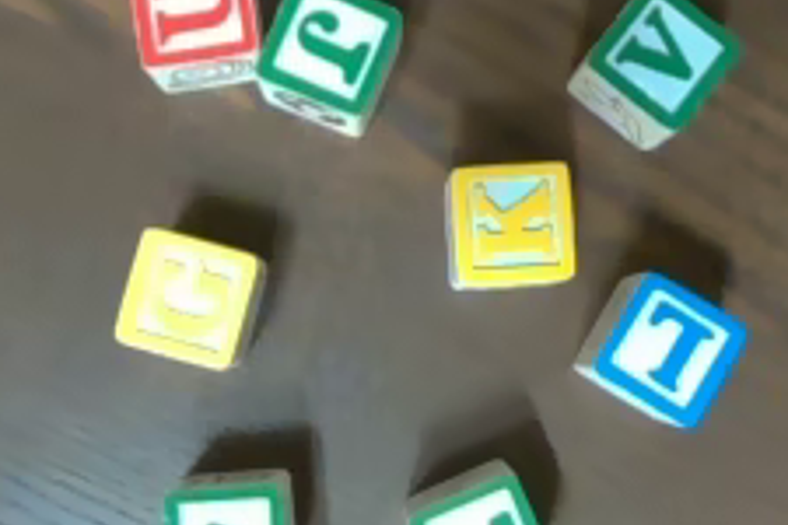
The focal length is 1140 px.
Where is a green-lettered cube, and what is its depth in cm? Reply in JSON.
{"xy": [663, 54], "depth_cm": 29.2}
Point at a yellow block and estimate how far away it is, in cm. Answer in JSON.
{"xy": [190, 288], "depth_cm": 28.5}
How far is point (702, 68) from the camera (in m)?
0.29
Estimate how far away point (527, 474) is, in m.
0.32
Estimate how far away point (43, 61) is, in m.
0.32
